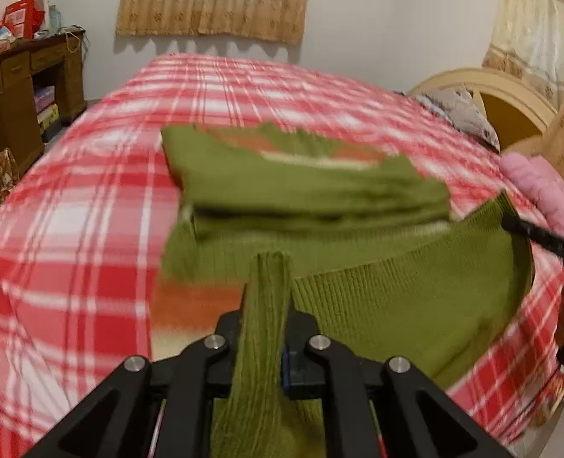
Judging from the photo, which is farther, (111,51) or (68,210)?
(111,51)

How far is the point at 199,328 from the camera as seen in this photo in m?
0.154

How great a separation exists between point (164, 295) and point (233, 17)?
2183mm

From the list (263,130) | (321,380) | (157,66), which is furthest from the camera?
(157,66)

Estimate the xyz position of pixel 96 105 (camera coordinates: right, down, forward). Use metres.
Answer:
(-0.404, -0.273, 0.413)

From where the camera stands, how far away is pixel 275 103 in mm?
569

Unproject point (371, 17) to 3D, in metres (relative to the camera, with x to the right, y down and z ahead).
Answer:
(0.883, -1.967, 1.709)

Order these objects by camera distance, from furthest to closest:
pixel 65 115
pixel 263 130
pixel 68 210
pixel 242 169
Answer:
pixel 65 115, pixel 263 130, pixel 242 169, pixel 68 210

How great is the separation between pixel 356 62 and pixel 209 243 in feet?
8.425

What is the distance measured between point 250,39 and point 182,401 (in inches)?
91.98

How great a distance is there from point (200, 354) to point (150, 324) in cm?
9.9

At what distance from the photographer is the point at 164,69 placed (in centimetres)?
71.2

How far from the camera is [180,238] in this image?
0.186 metres

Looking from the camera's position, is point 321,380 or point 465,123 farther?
point 465,123

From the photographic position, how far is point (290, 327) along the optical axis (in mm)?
85

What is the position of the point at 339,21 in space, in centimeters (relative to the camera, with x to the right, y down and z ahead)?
(55.0, -184.9, 172.8)

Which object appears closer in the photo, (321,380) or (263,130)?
(321,380)

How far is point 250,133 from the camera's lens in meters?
0.383

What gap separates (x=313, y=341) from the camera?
0.076 meters

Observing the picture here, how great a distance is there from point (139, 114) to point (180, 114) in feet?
0.248

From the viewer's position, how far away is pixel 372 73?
7.041 ft

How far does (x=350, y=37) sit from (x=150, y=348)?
262.2 centimetres

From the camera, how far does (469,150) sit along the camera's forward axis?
0.861 m
